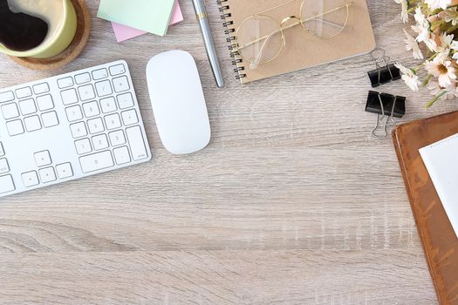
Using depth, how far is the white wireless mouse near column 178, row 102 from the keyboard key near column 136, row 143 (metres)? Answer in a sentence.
Taking depth into account, the white wireless mouse near column 178, row 102 and the keyboard key near column 136, row 143 are 0.063 metres apart.

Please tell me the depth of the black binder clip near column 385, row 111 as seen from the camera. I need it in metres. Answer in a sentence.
Measured from the camera, the black binder clip near column 385, row 111 is 0.894 metres away.

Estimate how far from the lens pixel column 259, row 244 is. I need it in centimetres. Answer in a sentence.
In camera coordinates, pixel column 259, row 244 has a depth of 90.5 centimetres.

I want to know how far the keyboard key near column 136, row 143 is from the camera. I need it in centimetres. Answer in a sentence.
The keyboard key near column 136, row 143 is at a depth of 88.4 centimetres.

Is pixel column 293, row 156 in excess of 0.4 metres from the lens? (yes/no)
Yes

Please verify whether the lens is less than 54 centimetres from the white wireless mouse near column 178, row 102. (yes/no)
No

